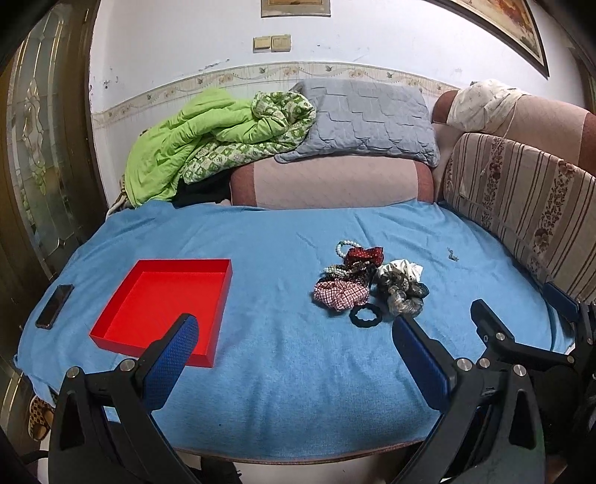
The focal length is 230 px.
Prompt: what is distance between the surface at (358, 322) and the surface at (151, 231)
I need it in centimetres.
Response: Approx. 65.1 cm.

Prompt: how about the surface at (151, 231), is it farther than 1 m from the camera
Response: No.

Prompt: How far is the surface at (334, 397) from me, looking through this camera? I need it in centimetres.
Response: Approx. 24.3 cm.

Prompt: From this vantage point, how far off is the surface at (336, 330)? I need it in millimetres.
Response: Approx. 341 mm.

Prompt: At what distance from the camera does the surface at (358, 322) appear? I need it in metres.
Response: Approx. 0.352 m.

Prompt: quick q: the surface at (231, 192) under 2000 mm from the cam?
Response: Yes.

